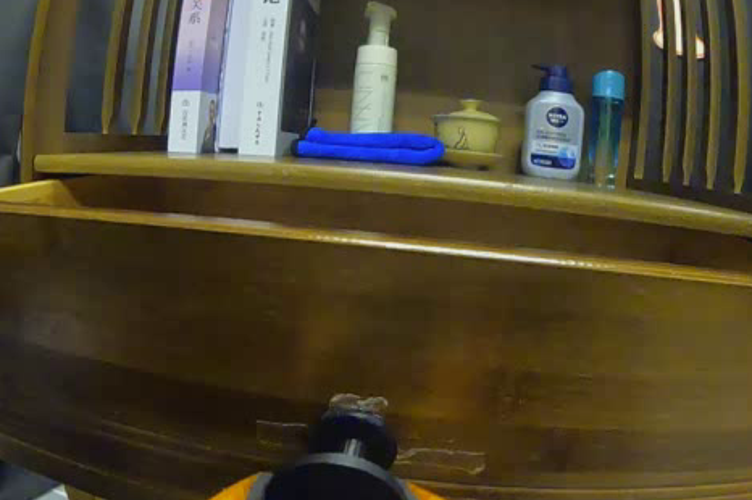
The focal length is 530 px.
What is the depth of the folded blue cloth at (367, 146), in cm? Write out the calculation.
Real span ≈ 13.7 cm
Opposite edges: (297, 143), (444, 151)
Span in pixels = √((444 − 297)² + (151 − 143)²) = 147 px
Depth = focal length × real span ÷ span in pixels = 530 × 13.7 ÷ 147 = 49.4 cm
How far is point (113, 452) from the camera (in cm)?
18.1
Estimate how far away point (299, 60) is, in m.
0.500
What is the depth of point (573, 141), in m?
0.511
